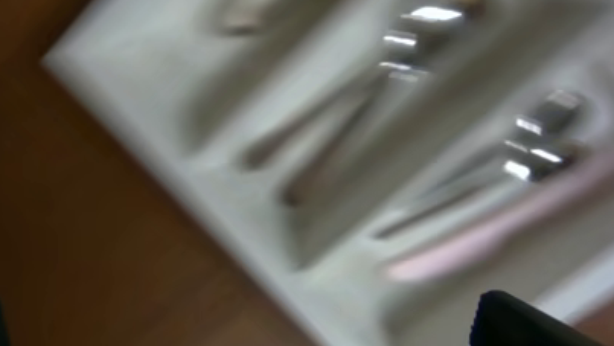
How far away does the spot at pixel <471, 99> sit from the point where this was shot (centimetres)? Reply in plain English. The camera sees the spot at pixel <471, 99> at a depth of 32.8 cm.
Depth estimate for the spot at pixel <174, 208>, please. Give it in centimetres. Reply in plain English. From the lens, the spot at pixel <174, 208> is about 37.1 cm away.
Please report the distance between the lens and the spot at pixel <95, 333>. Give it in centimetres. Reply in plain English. In this image, the depth of the spot at pixel <95, 333> is roughly 39.9 cm.
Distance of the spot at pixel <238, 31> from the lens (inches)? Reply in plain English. Relative to the camera, the spot at pixel <238, 31> sits at a depth of 13.3 in.
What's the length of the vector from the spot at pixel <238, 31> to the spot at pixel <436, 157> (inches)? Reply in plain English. The Euclidean distance from the spot at pixel <238, 31> to the spot at pixel <436, 157> measures 6.1 in.
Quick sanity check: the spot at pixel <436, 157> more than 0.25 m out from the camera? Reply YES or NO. YES
